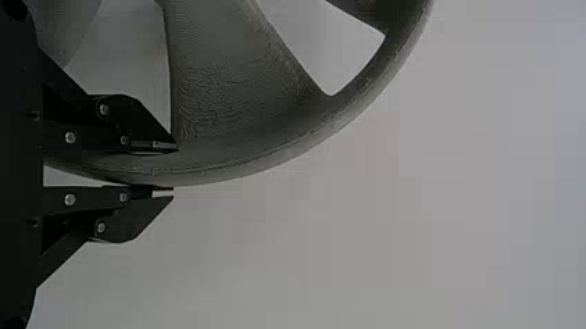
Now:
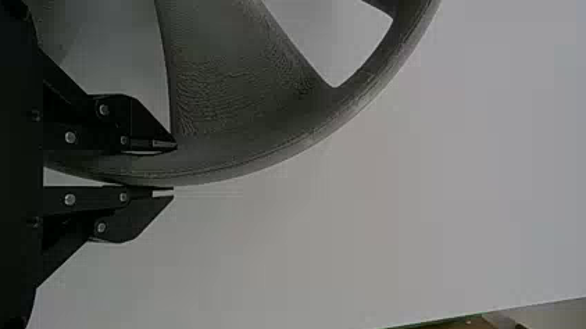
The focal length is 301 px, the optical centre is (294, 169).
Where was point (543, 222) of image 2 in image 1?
[538, 282]
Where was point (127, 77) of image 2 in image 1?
hidden
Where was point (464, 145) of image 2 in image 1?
[455, 197]
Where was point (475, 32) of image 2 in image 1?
[463, 94]
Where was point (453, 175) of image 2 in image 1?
[445, 226]
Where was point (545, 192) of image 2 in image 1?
[538, 250]
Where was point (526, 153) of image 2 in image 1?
[517, 209]
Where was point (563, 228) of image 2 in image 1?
[559, 290]
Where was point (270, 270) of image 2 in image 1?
[255, 312]
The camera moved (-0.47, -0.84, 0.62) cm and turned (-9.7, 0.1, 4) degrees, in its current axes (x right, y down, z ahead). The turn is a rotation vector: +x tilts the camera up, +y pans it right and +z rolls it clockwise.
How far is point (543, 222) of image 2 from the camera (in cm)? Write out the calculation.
Same point in image 1: (538, 282)
Lens distortion: small
Without the rotation = (538, 282) rotated by (9.7, -0.1, -4) degrees = (532, 211)
Parallax in x = 532 - 543 = -11 px
Pixels from centre = 532 - 294 = 238 px
Depth = (focal length * move right - pixels from centre * move ahead) / parallax = (301 * (-0.47) - 238 * 0.62) / (-11) = (-141.47 - 147.56) / (-11) = -289.03 / (-11) = 26.3 cm
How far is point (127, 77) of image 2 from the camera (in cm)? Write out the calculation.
Same point in image 1: hidden, so can't triangulate
Depth ~ 21.8 cm
